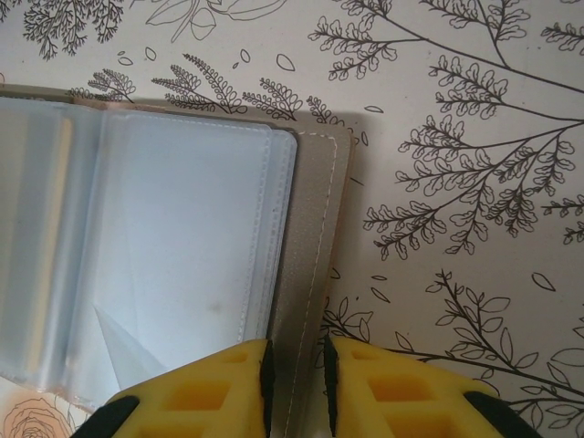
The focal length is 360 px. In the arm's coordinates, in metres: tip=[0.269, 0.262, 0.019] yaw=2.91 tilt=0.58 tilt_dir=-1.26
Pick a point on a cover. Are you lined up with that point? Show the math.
Cover: pixel (306, 274)
Spot straight below the gripper: (302, 351)
Gap right in the image: about 0.002 m
Gap up in the image: about 0.021 m
Image right, in the arm's axes = (cos(yaw), sin(yaw)) = (cos(2.91), sin(2.91)) = (-0.973, 0.230)
Image up, in the arm's axes = (-sin(yaw), cos(yaw)) = (-0.230, -0.973)
Move = gap right * image right + gap up * image up = 0.002 * (-0.973, 0.230) + 0.021 * (-0.230, -0.973) = (-0.007, -0.020) m
Target = tip + move = (0.269, 0.262) + (-0.007, -0.020) = (0.262, 0.242) m
Distance to move = sqrt((-0.007)^2 + (-0.020)^2) = 0.021 m
Lined up (within 0.02 m)? 0.021 >= 0.02, so no
